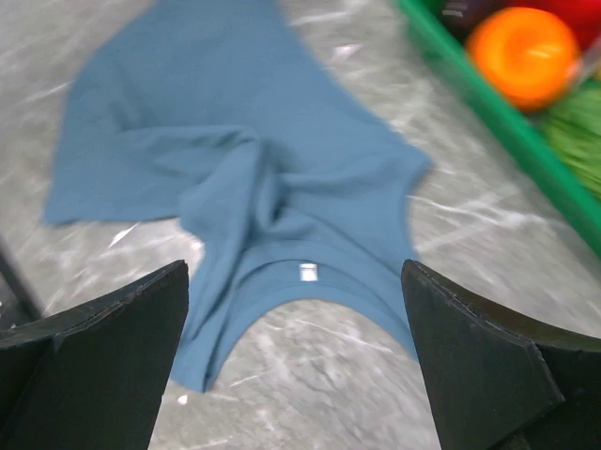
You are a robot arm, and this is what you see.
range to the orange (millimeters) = 300
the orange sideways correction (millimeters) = right: 183
